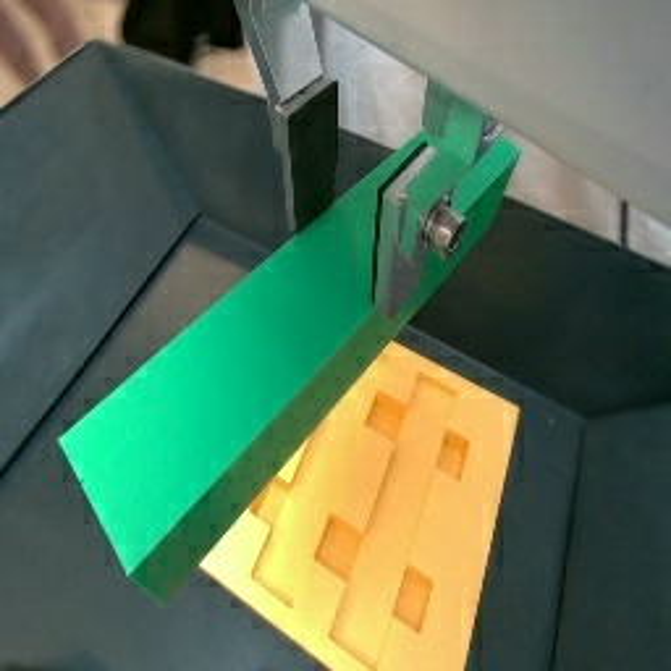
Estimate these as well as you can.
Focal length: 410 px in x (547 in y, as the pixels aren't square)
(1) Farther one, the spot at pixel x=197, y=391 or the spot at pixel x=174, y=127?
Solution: The spot at pixel x=174, y=127, it's more distant.
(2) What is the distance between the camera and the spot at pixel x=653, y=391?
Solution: Roughly 38.7cm from the viewpoint.
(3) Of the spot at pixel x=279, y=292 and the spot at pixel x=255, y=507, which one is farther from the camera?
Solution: The spot at pixel x=255, y=507, by depth.
